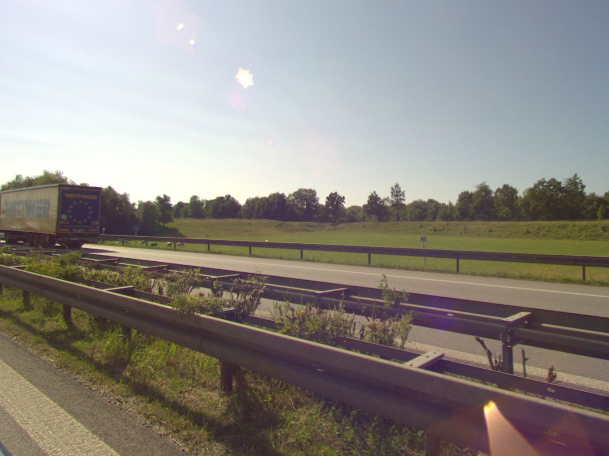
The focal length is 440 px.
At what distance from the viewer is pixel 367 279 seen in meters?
13.1

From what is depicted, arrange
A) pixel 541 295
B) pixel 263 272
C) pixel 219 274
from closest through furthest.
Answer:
1. pixel 541 295
2. pixel 219 274
3. pixel 263 272

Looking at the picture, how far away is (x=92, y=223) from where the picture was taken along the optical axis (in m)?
27.5

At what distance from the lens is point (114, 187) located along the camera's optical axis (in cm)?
2843

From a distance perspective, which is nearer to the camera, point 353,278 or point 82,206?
point 353,278

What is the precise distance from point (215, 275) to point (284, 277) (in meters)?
2.22

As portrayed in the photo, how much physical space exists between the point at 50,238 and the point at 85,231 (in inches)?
149

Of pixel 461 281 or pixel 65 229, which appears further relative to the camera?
pixel 65 229

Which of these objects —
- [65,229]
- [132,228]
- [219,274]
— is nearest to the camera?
[219,274]

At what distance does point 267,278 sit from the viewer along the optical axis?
1308cm

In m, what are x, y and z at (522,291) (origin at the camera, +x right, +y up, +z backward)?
(5.31, -1.50, -10.51)

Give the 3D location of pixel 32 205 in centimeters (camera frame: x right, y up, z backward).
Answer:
(-1901, 155, -3178)

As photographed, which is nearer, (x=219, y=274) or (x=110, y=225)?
(x=219, y=274)

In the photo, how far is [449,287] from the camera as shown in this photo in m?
11.1

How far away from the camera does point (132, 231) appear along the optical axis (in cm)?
3558

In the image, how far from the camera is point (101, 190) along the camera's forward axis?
28.1 metres

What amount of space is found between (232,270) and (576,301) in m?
10.7

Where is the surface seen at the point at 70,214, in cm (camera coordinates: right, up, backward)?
(-1372, 80, -2665)

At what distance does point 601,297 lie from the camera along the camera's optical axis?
9621mm

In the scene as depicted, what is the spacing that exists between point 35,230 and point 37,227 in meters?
0.53

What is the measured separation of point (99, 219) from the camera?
28022mm

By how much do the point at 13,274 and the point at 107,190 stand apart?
19581mm

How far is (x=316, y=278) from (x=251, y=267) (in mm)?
5113
